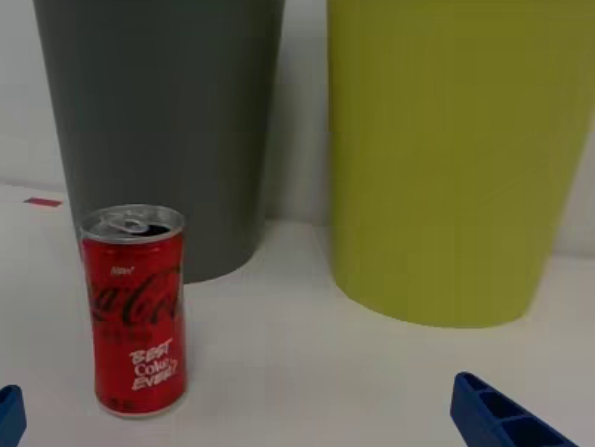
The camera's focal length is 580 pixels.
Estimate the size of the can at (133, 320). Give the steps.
Physical span ≈ 11.1 cm
Edges: (131, 204), (135, 416)
Span in the image = √((135 − 131)² + (416 − 204)²) = 212 px
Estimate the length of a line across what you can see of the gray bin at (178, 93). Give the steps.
Physical span ≈ 15.9 cm
Edges: (57, 124), (265, 130)
Span in the image = √((265 − 57)² + (130 − 124)²) = 208 px
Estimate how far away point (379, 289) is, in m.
0.418
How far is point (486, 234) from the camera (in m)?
0.376
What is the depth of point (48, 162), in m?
0.675
